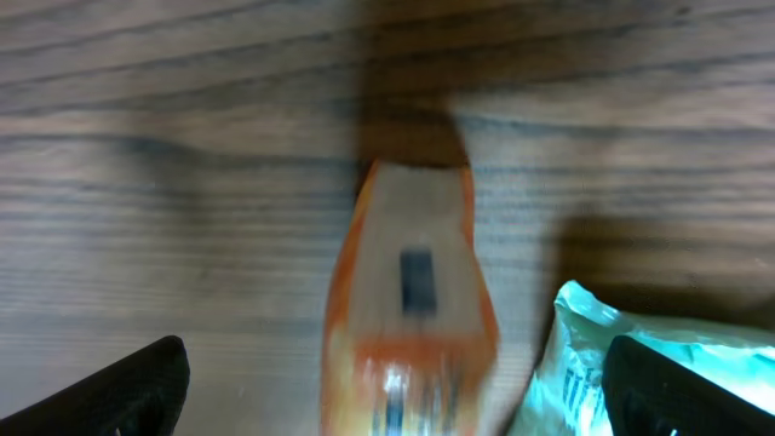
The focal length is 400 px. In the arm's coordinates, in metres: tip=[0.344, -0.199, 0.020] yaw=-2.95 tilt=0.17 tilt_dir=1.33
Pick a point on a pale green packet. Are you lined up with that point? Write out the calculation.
Pale green packet: at (724, 351)
Spot straight below the gripper: (391, 281)
Offset right in the picture ≈ 0.085 m
Offset up in the picture ≈ -0.001 m
Picture right, in the arm's axes = (cos(yaw), sin(yaw)) = (cos(-2.95), sin(-2.95)) = (-0.982, -0.190)
Picture up, in the arm's axes = (-sin(yaw), cos(yaw)) = (0.190, -0.982)
Move = offset right × picture right + offset up × picture up = 0.085 × (-0.982, -0.190) + (-0.001) × (0.190, -0.982) = (-0.084, -0.015) m
New position = tip + move = (0.344, -0.199) + (-0.084, -0.015) = (0.260, -0.214) m
Length of the move = √((-0.084)² + (-0.015)²) = 0.085 m
Lined up (within 0.02 m)? 0.085 ≥ 0.02, so no
